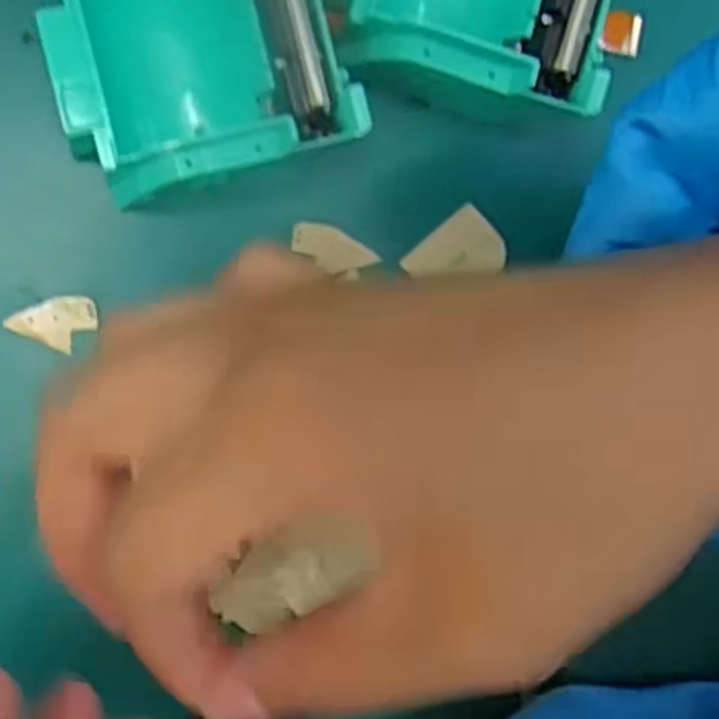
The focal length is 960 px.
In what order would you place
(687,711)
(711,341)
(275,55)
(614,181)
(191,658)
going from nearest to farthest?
(711,341), (191,658), (614,181), (275,55), (687,711)

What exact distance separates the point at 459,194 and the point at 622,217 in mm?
107

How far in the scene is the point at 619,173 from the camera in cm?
19.8

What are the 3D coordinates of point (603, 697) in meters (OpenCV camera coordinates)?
(0.070, 0.097, 0.287)

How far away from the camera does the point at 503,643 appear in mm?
153

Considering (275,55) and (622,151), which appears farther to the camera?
(275,55)

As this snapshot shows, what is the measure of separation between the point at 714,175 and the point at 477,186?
124 mm

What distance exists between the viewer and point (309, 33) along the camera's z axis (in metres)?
0.259

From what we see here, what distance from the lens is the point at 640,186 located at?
197 mm

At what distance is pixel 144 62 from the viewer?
0.269 m

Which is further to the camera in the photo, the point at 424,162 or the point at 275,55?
the point at 424,162

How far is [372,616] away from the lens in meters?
0.165

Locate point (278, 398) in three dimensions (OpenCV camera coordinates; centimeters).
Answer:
(-1.3, 0.6, 15.3)

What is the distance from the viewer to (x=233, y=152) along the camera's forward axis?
0.845ft

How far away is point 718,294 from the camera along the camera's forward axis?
0.496 ft

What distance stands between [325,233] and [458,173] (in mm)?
46

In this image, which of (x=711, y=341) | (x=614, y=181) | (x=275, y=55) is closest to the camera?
(x=711, y=341)

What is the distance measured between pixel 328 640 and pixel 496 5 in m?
0.196

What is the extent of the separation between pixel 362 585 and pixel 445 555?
2.1 centimetres

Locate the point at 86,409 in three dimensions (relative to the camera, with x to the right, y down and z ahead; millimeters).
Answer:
(-51, 9, 178)

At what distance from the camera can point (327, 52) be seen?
260 mm

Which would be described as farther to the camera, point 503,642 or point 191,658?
point 191,658

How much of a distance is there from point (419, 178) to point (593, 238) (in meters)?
0.106
